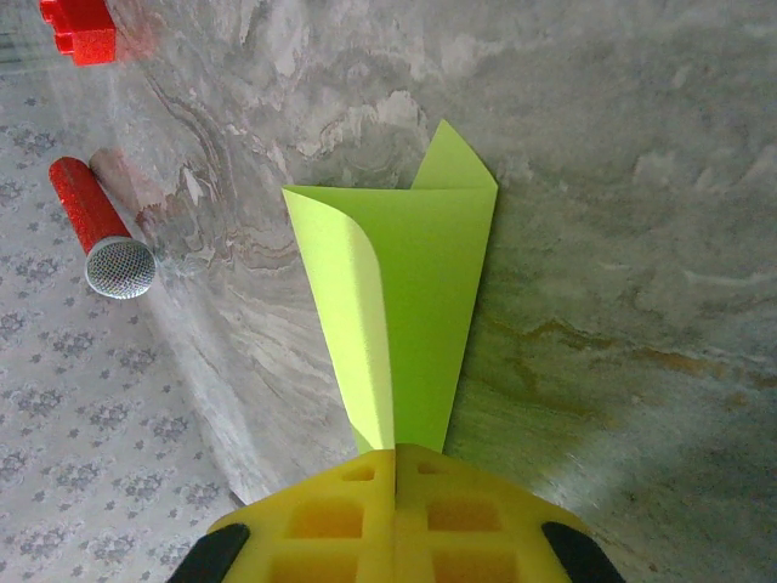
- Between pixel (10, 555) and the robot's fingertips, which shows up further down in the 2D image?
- pixel (10, 555)
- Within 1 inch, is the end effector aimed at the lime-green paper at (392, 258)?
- no
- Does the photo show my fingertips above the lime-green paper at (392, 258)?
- no
